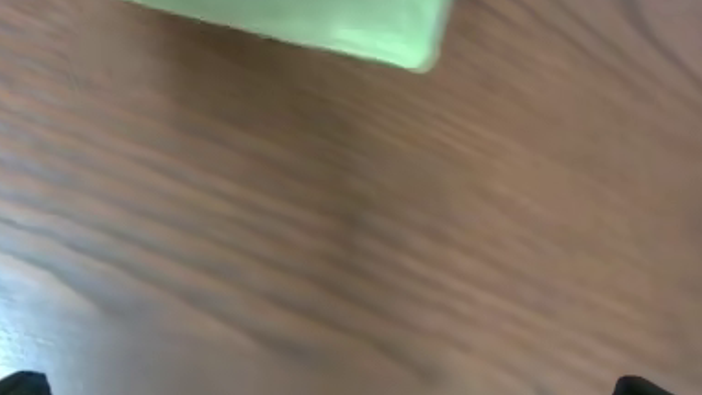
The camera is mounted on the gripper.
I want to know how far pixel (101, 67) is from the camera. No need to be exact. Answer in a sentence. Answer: The distance between the lens and pixel (101, 67) is 242 millimeters.
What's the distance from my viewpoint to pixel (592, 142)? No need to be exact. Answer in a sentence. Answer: The distance between the lens and pixel (592, 142) is 347 millimeters.
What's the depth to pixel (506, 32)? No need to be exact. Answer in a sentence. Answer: The estimated depth of pixel (506, 32) from the camera is 317 millimeters.
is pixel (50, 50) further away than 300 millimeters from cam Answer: no
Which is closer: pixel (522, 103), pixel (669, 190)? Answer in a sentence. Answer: Comparing pixel (522, 103) with pixel (669, 190), the nearer to the camera is pixel (522, 103).
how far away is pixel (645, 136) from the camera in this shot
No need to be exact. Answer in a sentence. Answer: The distance from the camera to pixel (645, 136) comes out to 363 millimeters.
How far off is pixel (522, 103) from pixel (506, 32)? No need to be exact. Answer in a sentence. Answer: Between pixel (506, 32) and pixel (522, 103), the distance is 39 millimeters.
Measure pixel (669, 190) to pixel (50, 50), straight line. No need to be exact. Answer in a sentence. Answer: Pixel (669, 190) and pixel (50, 50) sit about 351 millimeters from each other.
